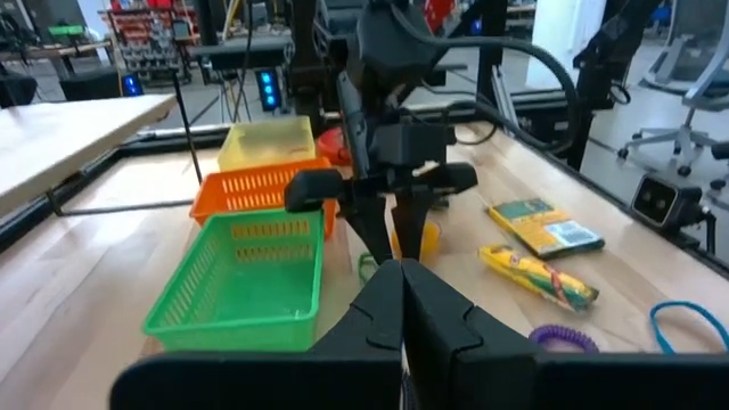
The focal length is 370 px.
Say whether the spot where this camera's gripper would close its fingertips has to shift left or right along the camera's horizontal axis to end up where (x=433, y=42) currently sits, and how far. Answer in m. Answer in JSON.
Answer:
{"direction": "right", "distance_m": 0.041}

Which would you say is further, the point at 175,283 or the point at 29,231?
the point at 29,231

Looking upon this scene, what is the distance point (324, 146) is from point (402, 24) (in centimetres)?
34.6

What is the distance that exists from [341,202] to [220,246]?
12.6cm

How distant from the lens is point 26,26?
3.54m

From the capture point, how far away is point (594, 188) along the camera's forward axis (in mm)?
478

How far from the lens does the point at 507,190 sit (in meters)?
0.49

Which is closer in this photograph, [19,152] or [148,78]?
[19,152]

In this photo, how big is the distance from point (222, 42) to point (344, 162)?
813 mm

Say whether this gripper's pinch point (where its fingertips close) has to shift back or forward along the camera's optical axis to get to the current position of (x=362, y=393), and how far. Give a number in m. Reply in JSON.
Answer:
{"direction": "back", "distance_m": 0.073}

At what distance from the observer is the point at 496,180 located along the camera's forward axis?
1.693 ft

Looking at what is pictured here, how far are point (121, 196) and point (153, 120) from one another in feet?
0.72

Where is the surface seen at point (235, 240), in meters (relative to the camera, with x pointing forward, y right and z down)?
(0.365, -0.131, 0.032)

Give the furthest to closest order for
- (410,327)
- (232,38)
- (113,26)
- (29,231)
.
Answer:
(113,26) > (232,38) > (29,231) > (410,327)

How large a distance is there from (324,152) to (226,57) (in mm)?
670

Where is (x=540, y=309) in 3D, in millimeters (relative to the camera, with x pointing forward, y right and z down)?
(301, 141, 82)

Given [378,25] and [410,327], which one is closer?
[410,327]

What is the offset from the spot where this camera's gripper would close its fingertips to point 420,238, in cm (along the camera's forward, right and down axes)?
(23.8, 4.0, 0.9)

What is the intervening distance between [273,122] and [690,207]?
57.1cm

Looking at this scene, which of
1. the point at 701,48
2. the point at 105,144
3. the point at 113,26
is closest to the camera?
the point at 105,144

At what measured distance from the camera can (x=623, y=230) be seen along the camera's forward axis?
15.41 inches

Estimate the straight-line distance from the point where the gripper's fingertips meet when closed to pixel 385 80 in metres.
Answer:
0.23

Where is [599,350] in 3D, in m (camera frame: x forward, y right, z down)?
(0.262, 0.166, 0.102)

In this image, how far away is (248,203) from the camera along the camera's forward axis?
1.531ft

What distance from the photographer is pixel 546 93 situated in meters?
0.83

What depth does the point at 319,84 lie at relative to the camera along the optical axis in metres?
0.68

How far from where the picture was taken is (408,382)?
0.24 meters
